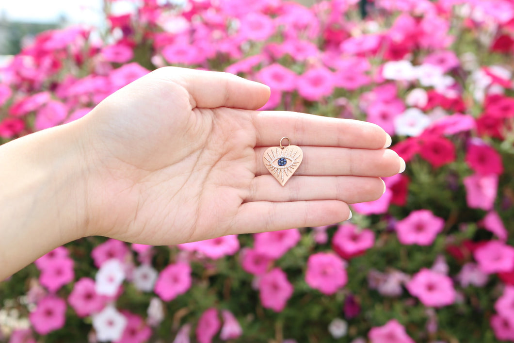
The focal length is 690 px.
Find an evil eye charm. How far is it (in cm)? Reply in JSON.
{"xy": [282, 161], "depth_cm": 36.7}
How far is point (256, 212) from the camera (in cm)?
35.6
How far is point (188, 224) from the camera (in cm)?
35.2
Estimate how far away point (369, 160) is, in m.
0.357
